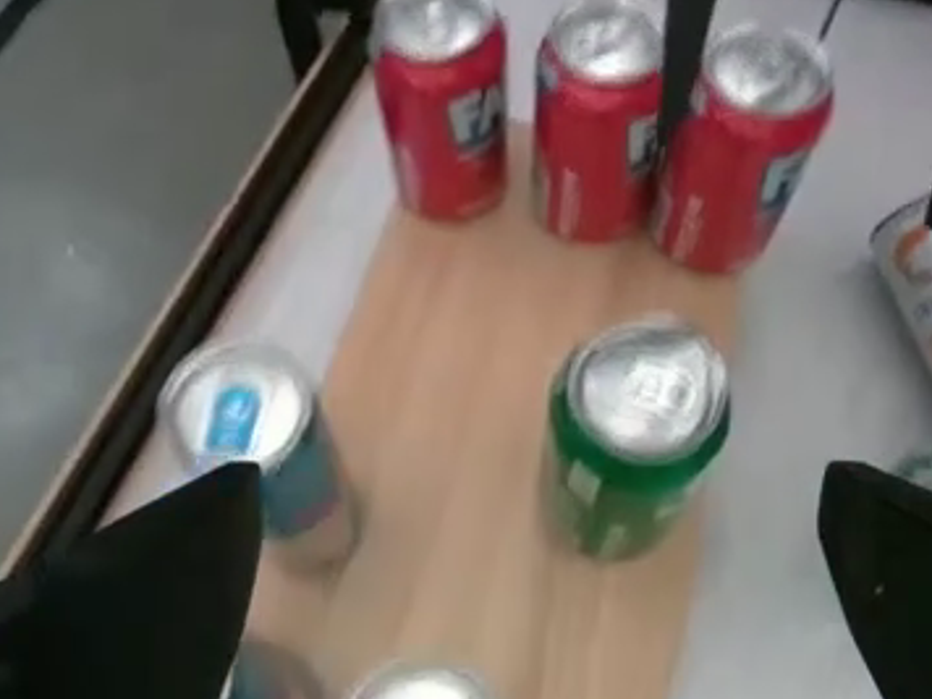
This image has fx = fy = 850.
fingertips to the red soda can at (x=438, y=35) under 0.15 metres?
no

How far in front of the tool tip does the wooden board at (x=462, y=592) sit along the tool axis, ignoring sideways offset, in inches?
8.7 inches

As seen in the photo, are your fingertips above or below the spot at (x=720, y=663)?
above

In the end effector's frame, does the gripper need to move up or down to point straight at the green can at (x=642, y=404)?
down

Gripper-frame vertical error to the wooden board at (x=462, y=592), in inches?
6.9 inches down

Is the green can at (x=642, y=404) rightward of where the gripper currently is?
yes

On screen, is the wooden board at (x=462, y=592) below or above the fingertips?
below

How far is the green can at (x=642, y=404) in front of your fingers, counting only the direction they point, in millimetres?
166 millimetres

